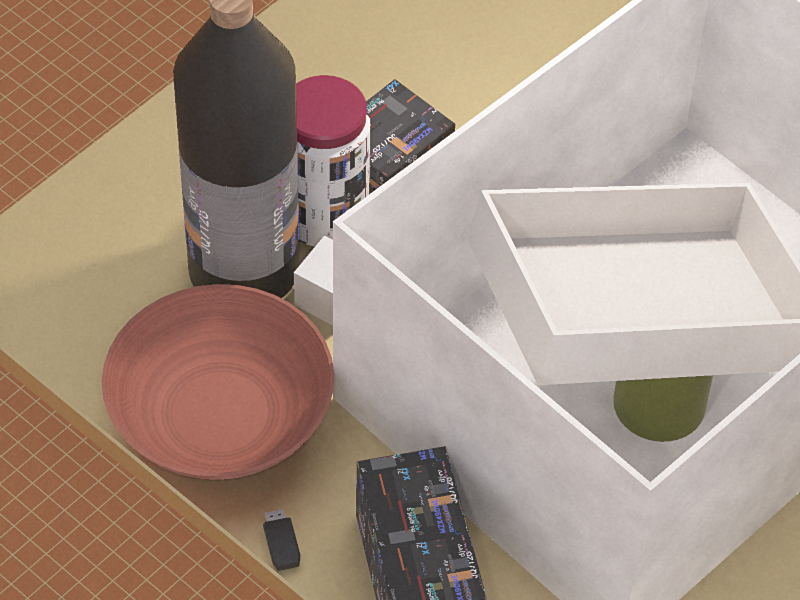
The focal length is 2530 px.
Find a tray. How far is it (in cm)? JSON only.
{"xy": [640, 280], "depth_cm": 186.0}
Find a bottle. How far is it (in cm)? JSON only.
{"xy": [238, 152], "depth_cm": 182.3}
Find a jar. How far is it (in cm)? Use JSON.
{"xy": [330, 153], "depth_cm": 192.1}
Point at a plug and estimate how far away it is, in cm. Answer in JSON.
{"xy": [281, 540], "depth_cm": 184.9}
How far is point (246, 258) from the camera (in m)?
1.926
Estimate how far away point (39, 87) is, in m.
3.146
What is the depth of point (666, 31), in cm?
195.1
